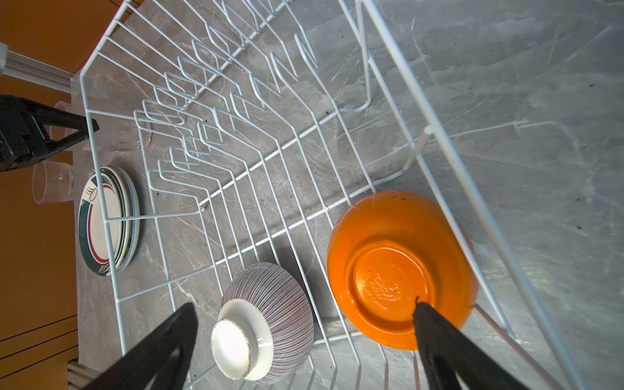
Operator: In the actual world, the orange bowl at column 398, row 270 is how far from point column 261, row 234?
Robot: ~191mm
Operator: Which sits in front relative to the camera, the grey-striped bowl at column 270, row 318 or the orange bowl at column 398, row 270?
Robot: The orange bowl
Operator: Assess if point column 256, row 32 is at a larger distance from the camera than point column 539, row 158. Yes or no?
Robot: Yes
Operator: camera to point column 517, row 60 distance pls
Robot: ~175mm
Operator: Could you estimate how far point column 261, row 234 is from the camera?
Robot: ~288mm
